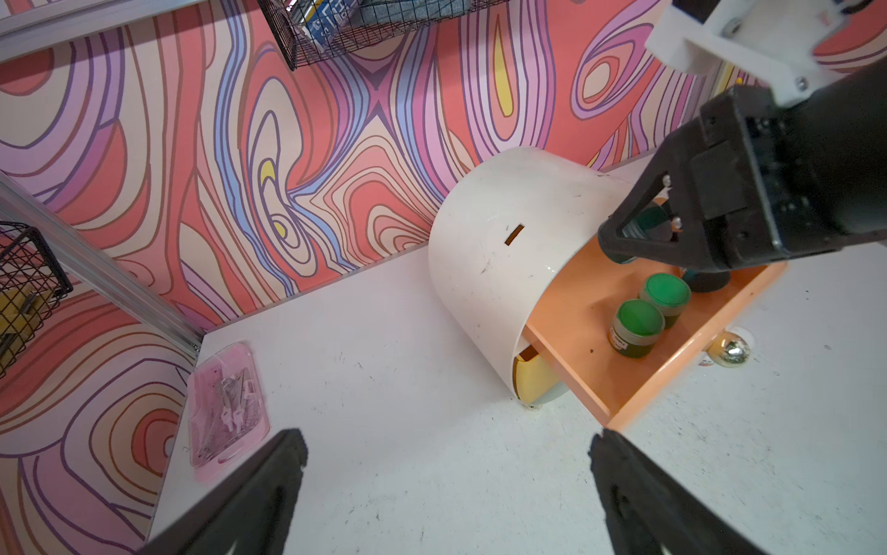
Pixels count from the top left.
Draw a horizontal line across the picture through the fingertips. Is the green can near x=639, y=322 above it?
yes
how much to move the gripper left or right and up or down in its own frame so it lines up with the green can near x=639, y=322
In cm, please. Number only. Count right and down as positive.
(15.0, 5.3)
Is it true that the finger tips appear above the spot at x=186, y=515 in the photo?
yes
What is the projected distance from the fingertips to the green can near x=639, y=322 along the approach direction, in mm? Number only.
136
